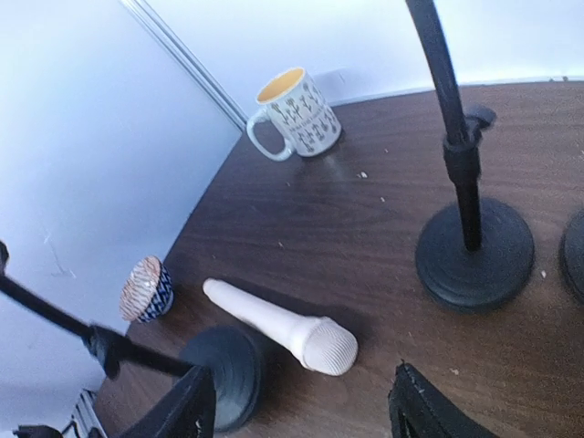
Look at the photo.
Scanning sideways across the image, starting from which edge, left or right, would the stand at x=475, y=246 turn up sooner?
Right
Suppose a sheet of paper hides the photo's left half. Would most of the stand at x=475, y=246 be hidden?
No
